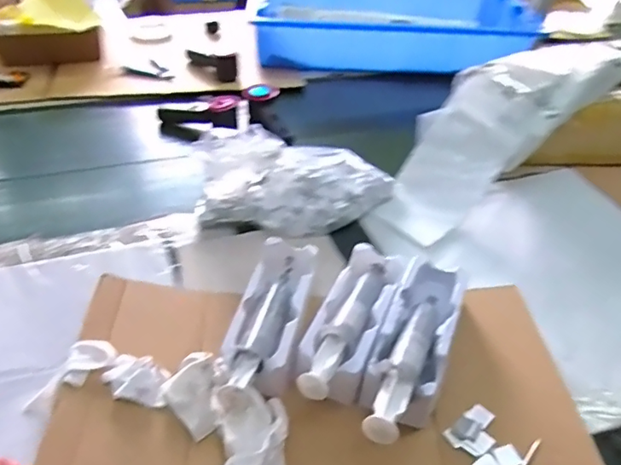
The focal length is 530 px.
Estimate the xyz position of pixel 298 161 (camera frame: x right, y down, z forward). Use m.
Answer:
(-0.018, -0.107, 0.797)

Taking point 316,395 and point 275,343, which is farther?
point 275,343

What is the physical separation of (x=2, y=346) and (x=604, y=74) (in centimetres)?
95.7

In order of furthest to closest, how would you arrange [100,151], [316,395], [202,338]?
[100,151] → [202,338] → [316,395]

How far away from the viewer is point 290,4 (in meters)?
1.377

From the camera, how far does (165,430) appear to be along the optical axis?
1.627ft

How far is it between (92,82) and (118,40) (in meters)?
0.193

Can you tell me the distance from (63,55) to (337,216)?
0.819 metres

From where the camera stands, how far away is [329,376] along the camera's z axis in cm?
51.0

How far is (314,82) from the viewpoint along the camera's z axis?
44.30 inches

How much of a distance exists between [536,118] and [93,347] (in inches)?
26.51

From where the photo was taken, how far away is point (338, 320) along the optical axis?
56.5cm

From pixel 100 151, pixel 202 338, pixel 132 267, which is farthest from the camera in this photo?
pixel 100 151

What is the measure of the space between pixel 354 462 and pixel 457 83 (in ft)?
1.949

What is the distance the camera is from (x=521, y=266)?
75.8 centimetres

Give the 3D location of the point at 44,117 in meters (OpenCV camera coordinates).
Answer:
(-0.508, -0.221, 0.997)

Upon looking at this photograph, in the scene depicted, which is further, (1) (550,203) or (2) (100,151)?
(2) (100,151)

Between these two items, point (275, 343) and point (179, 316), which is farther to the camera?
point (179, 316)

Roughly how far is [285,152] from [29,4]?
2.723 feet

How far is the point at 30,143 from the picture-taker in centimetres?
93.0

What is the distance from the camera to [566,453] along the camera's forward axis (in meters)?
0.490

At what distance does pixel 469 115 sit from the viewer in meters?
0.789

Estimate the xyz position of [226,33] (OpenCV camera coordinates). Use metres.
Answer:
(-0.211, -0.498, 1.317)
